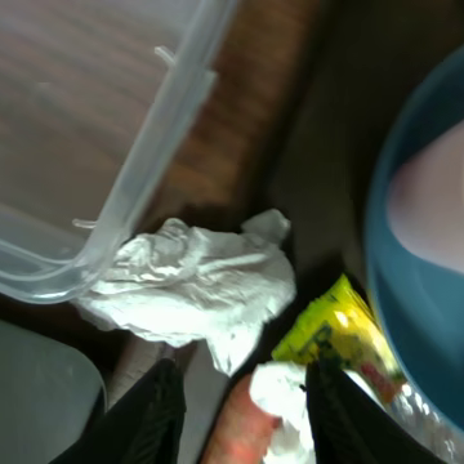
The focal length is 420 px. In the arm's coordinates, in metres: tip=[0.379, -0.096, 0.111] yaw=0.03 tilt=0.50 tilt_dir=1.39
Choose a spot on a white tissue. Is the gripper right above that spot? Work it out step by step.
White tissue: at (195, 284)
Going straight down, the gripper lands at: (216, 321)
Error right in the picture ≈ -0.009 m
Error up in the picture ≈ 0.014 m
Picture right, in the arm's axes = (cos(yaw), sin(yaw)) = (cos(0.03), sin(0.03)) = (1.000, 0.030)
Picture up, in the arm's axes = (-sin(yaw), cos(yaw)) = (-0.030, 1.000)
Move = error right * picture right + error up * picture up = -0.009 * (1.000, 0.030) + 0.014 * (-0.030, 1.000) = (-0.009, 0.014) m
New position = tip + move = (0.379, -0.096) + (-0.009, 0.014) = (0.370, -0.082) m
Length of the move = sqrt((-0.009)^2 + 0.014^2) = 0.017 m
Lined up (within 0.02 m)? 0.017 < 0.02, so yes
